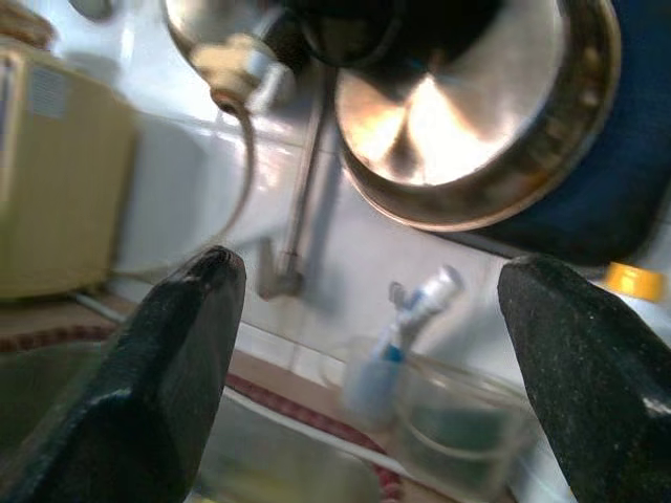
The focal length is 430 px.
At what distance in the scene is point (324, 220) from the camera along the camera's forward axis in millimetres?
511

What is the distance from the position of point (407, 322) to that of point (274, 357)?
21.5cm

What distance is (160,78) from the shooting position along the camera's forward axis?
608 millimetres

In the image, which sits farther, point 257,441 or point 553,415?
point 257,441

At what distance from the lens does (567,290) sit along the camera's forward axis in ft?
0.25

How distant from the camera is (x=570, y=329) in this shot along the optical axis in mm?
72

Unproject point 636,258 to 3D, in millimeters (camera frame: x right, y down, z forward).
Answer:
(266, 12, 371)

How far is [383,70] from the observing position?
1.366ft

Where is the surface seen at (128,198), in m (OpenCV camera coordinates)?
(-0.307, -0.069, 0.621)

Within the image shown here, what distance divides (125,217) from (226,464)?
0.38 m

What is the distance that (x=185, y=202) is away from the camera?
1.924 feet

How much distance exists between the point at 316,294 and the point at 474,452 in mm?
246

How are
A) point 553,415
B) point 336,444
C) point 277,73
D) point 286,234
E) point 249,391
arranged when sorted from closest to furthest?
1. point 553,415
2. point 277,73
3. point 336,444
4. point 249,391
5. point 286,234

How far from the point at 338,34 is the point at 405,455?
372 mm

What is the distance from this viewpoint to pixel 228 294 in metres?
0.09

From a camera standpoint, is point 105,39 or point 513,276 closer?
point 513,276

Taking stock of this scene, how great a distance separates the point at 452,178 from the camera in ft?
1.23

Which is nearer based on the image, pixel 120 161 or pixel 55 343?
pixel 55 343

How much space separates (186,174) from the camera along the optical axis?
586mm

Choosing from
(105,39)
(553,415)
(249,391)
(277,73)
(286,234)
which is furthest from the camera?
(105,39)

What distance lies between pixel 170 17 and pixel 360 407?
0.45 meters

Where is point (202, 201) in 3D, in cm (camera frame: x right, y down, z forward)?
(-18.2, -5.9, 57.5)

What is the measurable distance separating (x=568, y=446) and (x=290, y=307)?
0.47m
